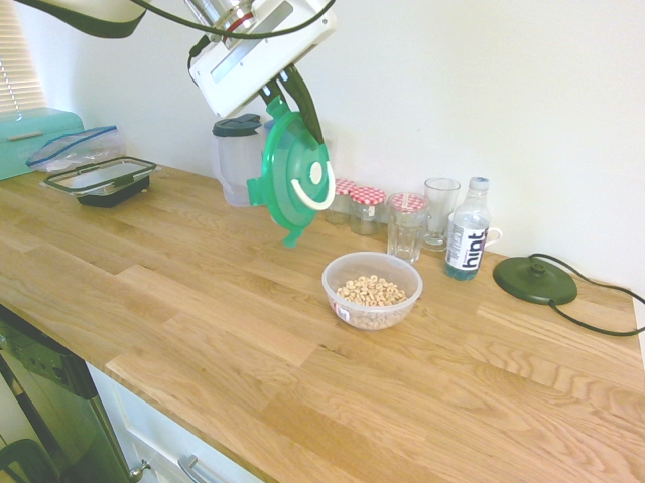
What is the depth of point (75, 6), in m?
0.393
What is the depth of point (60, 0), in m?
0.382
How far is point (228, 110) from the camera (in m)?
0.526
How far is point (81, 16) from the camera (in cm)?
40.5
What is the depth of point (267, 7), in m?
0.444
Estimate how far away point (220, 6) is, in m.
0.440
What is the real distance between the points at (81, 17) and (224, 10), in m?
0.146
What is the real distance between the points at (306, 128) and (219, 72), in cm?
13.4
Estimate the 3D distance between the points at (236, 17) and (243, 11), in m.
0.011
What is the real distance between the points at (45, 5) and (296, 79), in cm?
26.0
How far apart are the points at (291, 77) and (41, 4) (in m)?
0.255
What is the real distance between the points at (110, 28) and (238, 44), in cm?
13.9
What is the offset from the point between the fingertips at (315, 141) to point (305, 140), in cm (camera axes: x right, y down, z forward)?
-1.3, 0.1, -0.8
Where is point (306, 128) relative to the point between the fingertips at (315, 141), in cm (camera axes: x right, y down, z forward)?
-1.1, -1.3, -1.6
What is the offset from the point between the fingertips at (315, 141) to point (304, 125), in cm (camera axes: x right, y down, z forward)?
-1.4, -1.6, -1.7
